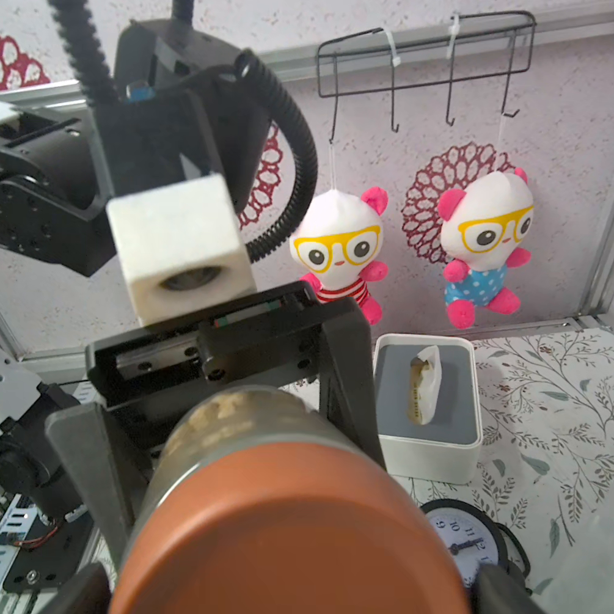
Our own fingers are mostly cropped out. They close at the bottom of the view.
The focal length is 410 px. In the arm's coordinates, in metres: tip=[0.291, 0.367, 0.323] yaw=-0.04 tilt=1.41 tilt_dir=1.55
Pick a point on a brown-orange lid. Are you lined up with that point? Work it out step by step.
Brown-orange lid: pixel (281, 589)
Going straight down, the gripper lands at: (294, 591)
Gap right in the picture ≈ -0.001 m
Gap up in the picture ≈ -0.008 m
Picture right, in the arm's axes = (cos(yaw), sin(yaw)) = (cos(-0.04), sin(-0.04)) = (0.999, -0.040)
Picture up, in the arm's axes = (-sin(yaw), cos(yaw)) = (0.040, 0.999)
Move = gap right × picture right + gap up × picture up = -0.001 × (0.999, -0.040) + (-0.008) × (0.040, 0.999) = (-0.001, -0.008) m
Goal = tip + move = (0.291, 0.367) + (-0.001, -0.008) = (0.290, 0.359) m
Distance to move = √((-0.001)² + (-0.008)²) = 0.008 m
Lined up (within 0.02 m)? 0.008 < 0.02, so yes
